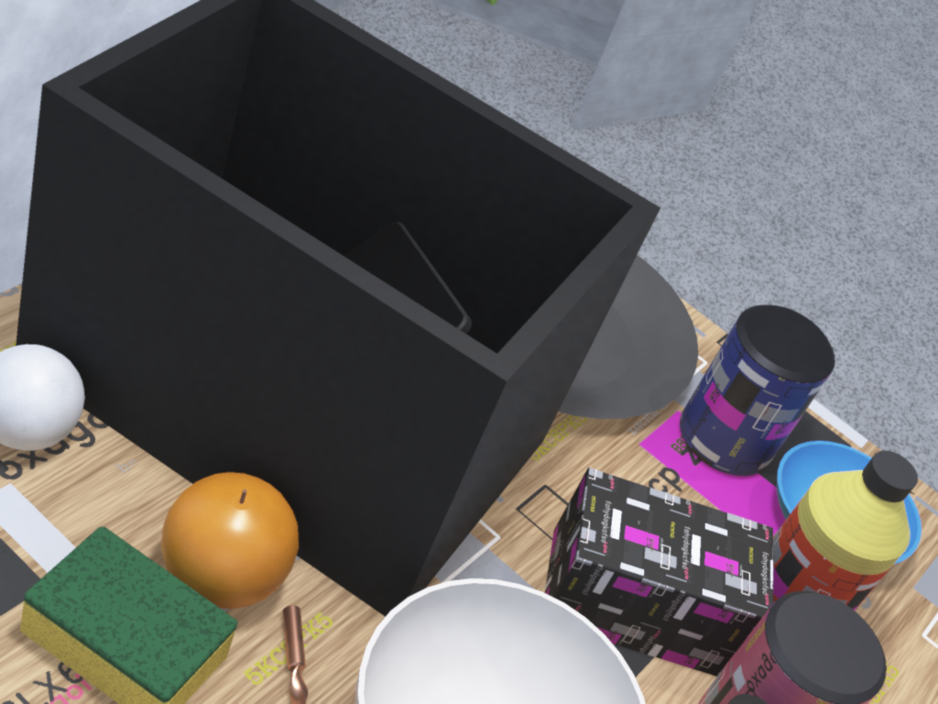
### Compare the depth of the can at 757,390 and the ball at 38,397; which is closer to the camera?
ball

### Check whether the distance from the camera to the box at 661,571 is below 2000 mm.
yep

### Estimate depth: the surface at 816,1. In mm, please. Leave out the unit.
3581

